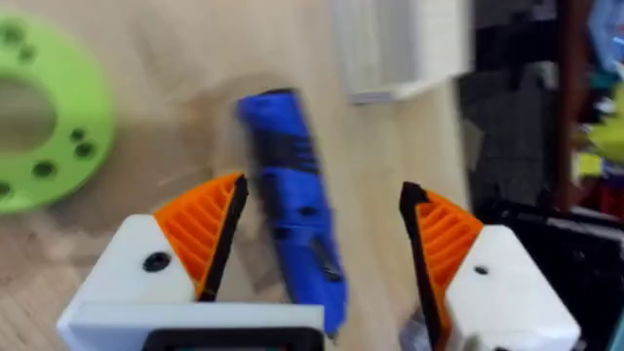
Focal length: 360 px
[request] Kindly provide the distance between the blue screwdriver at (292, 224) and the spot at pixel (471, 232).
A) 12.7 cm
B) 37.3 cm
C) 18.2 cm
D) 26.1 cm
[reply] A
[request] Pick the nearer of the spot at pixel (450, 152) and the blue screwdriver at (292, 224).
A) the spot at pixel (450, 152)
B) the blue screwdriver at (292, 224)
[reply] B
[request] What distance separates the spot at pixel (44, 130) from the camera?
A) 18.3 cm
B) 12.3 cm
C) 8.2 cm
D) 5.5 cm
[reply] A
